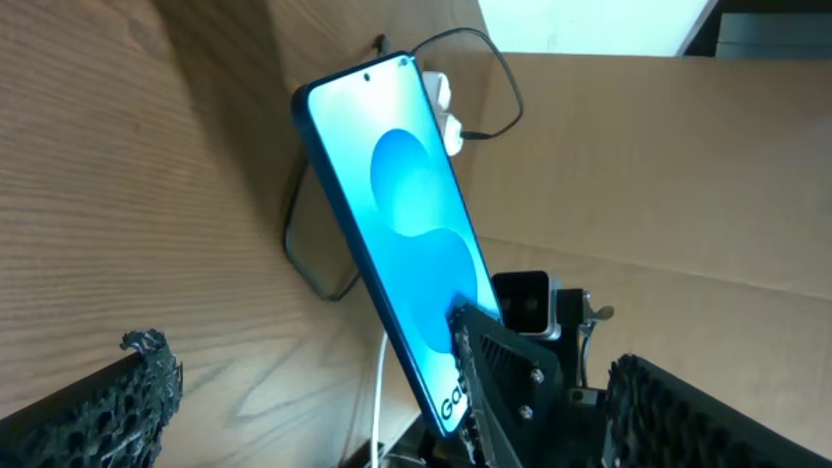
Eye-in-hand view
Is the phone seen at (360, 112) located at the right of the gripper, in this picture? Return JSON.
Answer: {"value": false}
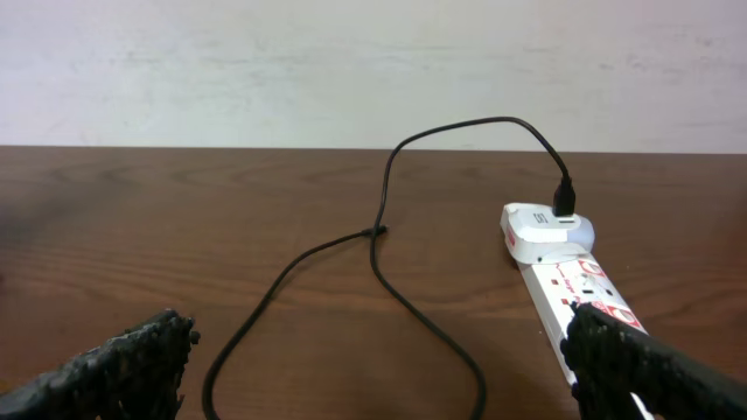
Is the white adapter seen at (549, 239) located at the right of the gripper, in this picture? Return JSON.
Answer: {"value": true}
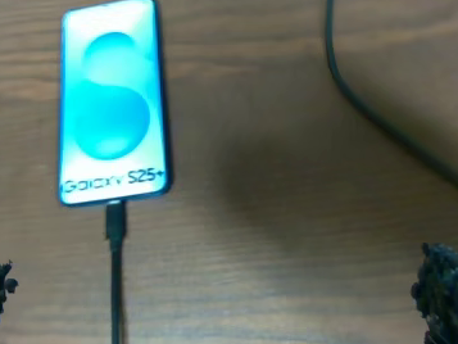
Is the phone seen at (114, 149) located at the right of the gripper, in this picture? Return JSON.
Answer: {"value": false}
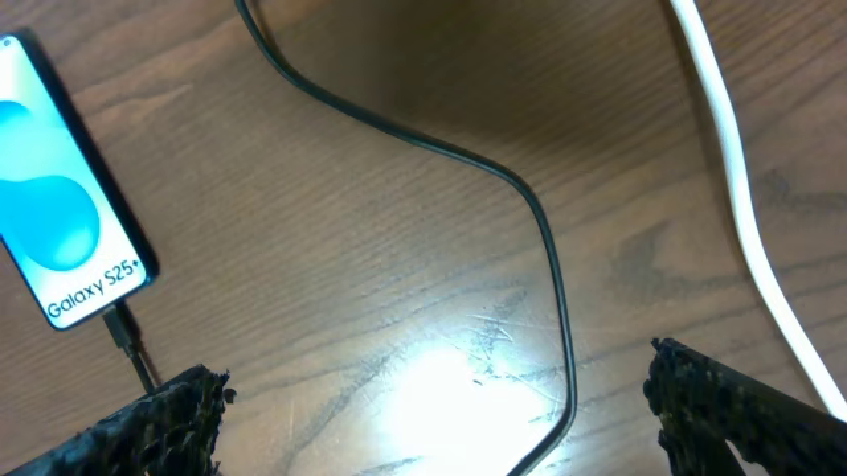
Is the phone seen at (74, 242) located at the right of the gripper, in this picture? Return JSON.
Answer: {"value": false}
